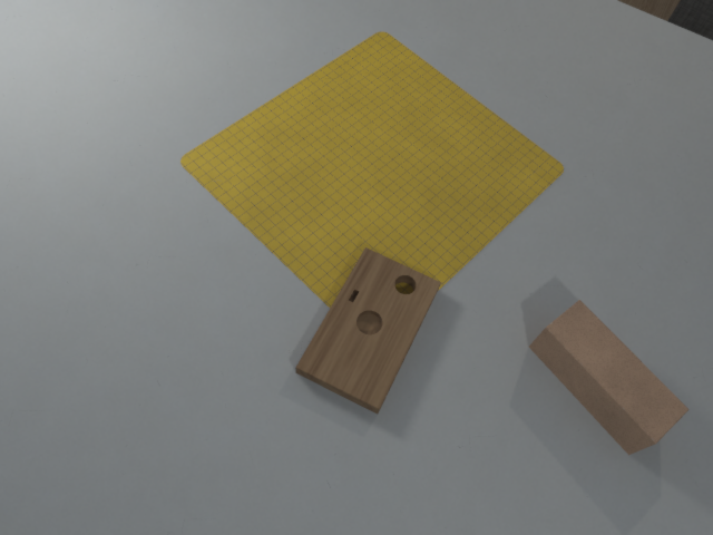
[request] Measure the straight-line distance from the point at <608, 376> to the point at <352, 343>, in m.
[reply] 0.20
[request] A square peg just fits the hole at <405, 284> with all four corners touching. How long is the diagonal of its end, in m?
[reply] 0.02
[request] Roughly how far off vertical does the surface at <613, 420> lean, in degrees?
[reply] 0
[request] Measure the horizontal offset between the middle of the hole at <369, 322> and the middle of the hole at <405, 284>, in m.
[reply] 0.05
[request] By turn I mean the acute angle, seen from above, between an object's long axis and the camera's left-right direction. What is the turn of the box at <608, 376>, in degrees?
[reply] 52
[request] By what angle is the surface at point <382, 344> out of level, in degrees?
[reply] 0
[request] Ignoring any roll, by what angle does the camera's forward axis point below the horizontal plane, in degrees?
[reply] 62
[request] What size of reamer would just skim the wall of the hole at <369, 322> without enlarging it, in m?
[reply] 0.02
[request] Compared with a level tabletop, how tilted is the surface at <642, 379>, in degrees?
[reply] 0
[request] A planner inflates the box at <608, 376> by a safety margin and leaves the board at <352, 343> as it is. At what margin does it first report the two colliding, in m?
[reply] 0.09
